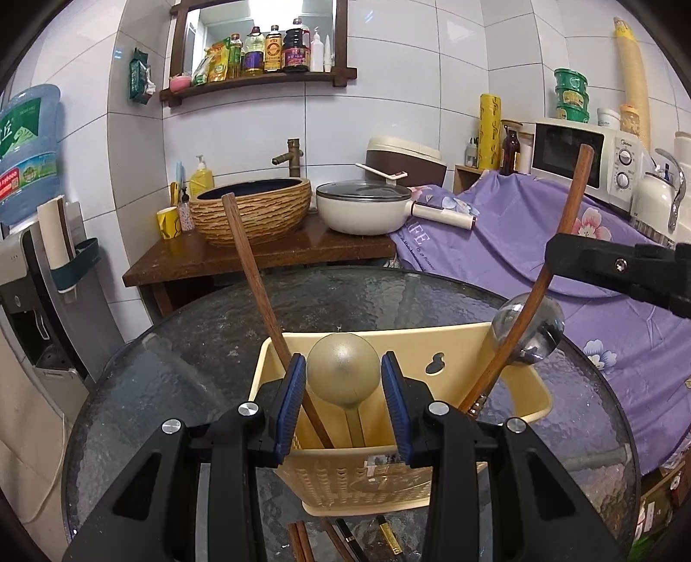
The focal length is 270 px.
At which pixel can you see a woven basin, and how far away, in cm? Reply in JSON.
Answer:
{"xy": [255, 217], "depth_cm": 62.2}

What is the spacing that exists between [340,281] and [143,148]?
2.780 ft

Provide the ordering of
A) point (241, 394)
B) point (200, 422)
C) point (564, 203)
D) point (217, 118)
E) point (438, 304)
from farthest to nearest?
point (217, 118) > point (564, 203) > point (438, 304) > point (241, 394) > point (200, 422)

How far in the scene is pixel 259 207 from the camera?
61.3 centimetres

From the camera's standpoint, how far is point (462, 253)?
672 millimetres

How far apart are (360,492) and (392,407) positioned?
84 millimetres

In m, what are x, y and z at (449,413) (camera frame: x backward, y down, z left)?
(-0.072, 0.038, -0.033)

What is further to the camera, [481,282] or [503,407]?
[481,282]

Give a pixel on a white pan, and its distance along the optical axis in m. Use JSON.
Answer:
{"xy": [362, 211], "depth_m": 0.655}

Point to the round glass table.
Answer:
(173, 367)

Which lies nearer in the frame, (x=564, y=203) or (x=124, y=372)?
(x=124, y=372)

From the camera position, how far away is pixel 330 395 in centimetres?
11.9

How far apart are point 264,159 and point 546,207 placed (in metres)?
1.03

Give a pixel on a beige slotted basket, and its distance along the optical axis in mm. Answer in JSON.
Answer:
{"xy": [410, 352], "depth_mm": 152}

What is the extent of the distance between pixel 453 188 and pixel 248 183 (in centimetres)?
92.4

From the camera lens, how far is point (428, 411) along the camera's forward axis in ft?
0.24

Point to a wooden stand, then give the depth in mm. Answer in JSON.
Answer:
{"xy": [216, 263], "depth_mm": 617}

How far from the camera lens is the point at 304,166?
97.0cm

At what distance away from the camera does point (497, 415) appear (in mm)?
245

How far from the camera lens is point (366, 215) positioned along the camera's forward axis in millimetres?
664

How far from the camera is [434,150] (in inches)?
34.18

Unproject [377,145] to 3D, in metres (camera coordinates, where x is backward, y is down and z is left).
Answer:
(-0.825, -0.510, -0.111)

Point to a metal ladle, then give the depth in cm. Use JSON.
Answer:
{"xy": [344, 373], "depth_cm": 11.7}
